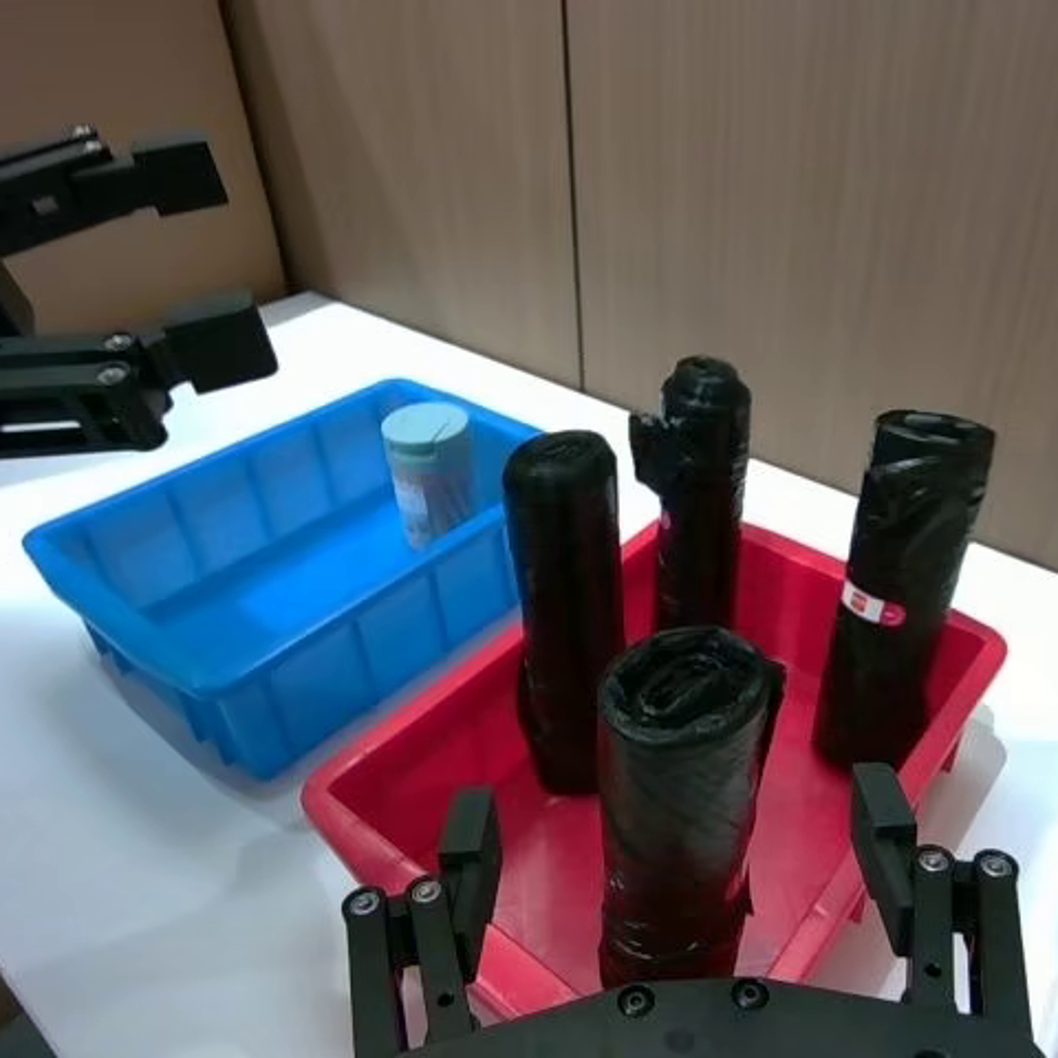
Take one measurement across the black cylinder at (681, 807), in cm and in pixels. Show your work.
Real size ≈ 4.1 cm
Edge pixels: (602, 807), (754, 807)
Size in pixels = 754 - 602 = 152 px
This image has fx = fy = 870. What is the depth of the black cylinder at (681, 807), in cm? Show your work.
Distance from the camera = focal length · real size / size in pixels = 870 · 4.1 / 152 = 23.5 cm
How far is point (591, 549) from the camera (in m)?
0.316
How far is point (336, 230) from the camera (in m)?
0.808
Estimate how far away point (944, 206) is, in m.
0.468
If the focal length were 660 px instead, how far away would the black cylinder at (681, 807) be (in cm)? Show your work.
Distance from the camera = focal length · real size / size in pixels = 660 · 4.1 / 152 = 17.8 cm
